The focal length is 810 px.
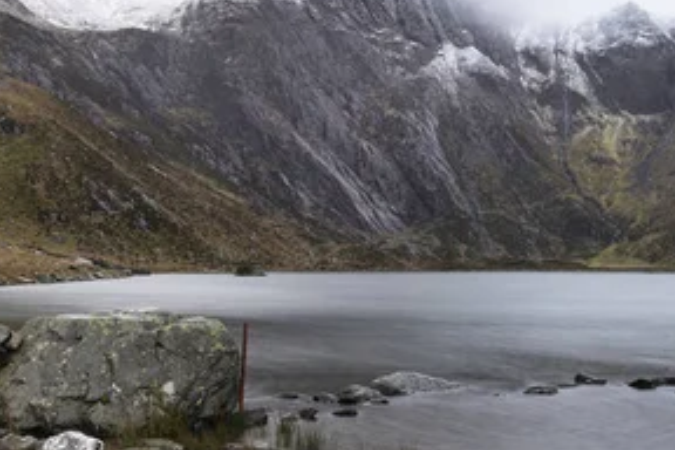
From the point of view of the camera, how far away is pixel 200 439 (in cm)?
2018

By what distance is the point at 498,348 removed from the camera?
164 feet

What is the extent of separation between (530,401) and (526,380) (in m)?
5.99

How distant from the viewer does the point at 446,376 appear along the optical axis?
122 feet

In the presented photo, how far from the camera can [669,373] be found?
38733 millimetres

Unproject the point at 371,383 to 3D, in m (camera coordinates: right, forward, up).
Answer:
(1.42, 33.35, -6.57)

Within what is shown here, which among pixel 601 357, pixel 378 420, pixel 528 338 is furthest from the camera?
pixel 528 338

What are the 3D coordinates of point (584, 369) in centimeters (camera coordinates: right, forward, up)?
(1242, 4046, -729)

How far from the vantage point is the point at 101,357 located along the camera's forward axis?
66.5ft

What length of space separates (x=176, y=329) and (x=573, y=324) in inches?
2133

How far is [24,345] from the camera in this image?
2027 centimetres

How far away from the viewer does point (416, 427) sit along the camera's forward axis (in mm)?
24503

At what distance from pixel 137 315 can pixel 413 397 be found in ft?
42.1

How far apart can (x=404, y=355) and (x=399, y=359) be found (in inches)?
91.3

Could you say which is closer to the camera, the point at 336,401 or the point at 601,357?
the point at 336,401

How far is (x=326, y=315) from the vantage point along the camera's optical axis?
73.8m

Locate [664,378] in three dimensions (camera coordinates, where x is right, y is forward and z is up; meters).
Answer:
(14.51, 35.72, -6.86)

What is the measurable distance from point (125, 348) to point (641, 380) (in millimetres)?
23224

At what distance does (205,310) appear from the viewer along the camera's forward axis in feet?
221

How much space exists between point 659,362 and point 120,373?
32.9m

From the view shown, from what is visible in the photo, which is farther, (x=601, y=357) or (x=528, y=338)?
(x=528, y=338)

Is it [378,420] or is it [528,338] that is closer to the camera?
[378,420]

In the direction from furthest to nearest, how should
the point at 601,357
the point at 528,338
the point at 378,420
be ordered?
1. the point at 528,338
2. the point at 601,357
3. the point at 378,420
